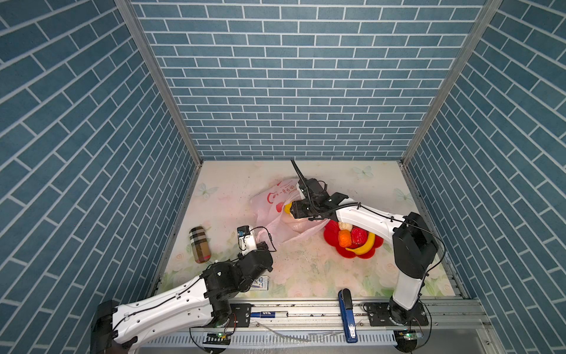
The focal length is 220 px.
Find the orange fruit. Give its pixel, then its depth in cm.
(344, 235), 88.9 cm
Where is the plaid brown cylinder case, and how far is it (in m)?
(201, 248), 0.875 m
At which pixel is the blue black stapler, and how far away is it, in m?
(344, 292), 0.757 m
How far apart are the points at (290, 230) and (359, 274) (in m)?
0.320
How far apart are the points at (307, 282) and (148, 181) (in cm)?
72.5
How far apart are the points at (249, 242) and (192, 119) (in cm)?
71.3
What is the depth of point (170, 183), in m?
0.996
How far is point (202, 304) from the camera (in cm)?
50.8
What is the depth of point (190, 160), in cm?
119.6
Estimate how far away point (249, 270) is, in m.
0.545
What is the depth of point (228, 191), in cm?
110.2
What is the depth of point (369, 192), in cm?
110.4
